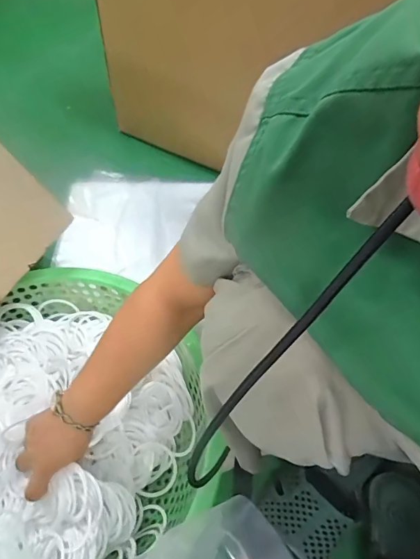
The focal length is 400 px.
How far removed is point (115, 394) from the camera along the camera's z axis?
16.69 inches

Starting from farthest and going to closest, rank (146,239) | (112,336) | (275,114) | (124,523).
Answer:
(146,239) → (124,523) → (112,336) → (275,114)

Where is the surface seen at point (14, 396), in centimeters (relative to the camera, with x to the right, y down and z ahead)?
(-28.2, 16.9, 53.8)

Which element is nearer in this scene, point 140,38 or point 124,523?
point 124,523

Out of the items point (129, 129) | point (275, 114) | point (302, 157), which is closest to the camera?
point (302, 157)

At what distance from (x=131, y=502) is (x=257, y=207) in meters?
0.421

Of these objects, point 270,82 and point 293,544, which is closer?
point 270,82

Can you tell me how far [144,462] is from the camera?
1.742ft

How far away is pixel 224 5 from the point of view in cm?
83.8

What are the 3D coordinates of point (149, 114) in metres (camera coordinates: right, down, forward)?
(-0.152, -0.387, 0.963)

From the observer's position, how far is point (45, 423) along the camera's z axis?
0.461 meters

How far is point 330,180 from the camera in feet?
0.654

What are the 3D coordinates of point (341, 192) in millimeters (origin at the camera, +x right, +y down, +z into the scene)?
(61, -41, 201)

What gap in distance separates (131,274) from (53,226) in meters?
0.233

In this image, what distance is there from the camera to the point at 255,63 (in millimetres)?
1007

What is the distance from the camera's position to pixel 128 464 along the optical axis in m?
0.526

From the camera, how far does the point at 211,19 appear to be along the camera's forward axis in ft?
2.777

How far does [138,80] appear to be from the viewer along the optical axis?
0.867 metres

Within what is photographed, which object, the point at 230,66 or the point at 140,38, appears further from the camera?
the point at 230,66

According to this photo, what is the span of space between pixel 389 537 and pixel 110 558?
1.131 ft

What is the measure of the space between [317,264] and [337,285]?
0.036 meters

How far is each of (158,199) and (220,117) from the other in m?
0.398

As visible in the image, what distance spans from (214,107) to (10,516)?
3.185 ft
